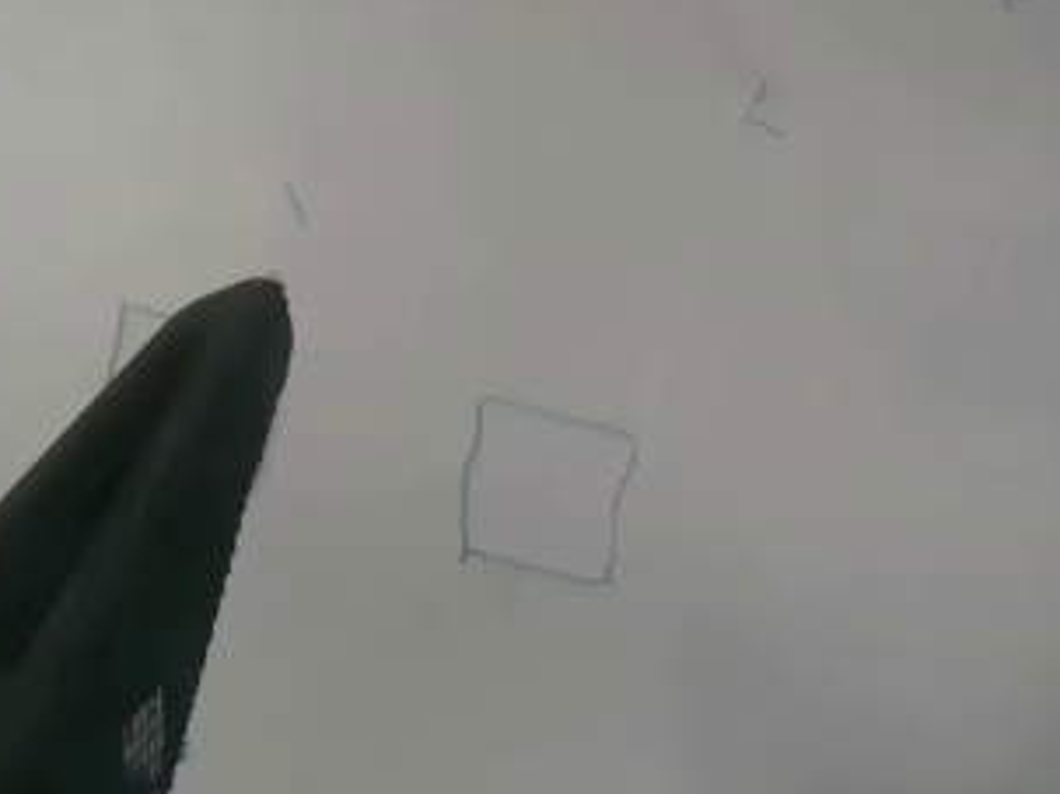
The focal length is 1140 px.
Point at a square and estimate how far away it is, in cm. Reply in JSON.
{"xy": [550, 463], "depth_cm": 35.0}
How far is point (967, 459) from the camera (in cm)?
36.3
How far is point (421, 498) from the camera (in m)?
0.345
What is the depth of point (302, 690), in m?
0.338
